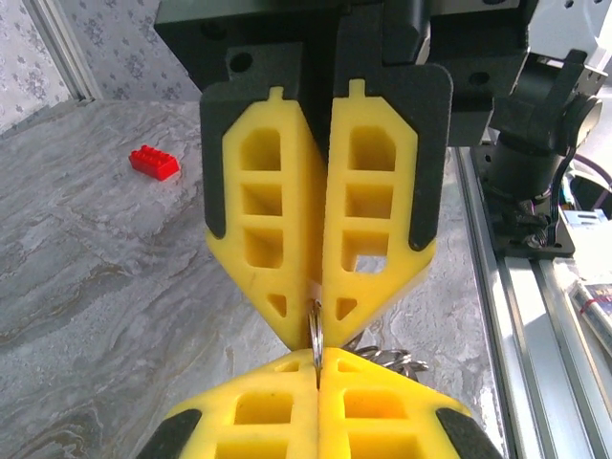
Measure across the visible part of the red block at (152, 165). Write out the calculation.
Real span: about 3.7 cm
Endpoints: (148, 175), (160, 150)
Apparent span = sqrt((160 - 148)^2 + (175 - 150)^2) = 28 px
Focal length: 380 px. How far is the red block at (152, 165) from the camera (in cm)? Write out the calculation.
Distance = focal length * real span / apparent span = 380 * 3.7 / 28 = 50.2 cm
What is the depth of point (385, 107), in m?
0.084
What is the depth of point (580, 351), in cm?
27.7
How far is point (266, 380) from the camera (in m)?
0.074
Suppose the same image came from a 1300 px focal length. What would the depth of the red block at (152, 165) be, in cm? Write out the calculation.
Distance = focal length * real span / apparent span = 1300 * 3.7 / 28 = 171.8 cm
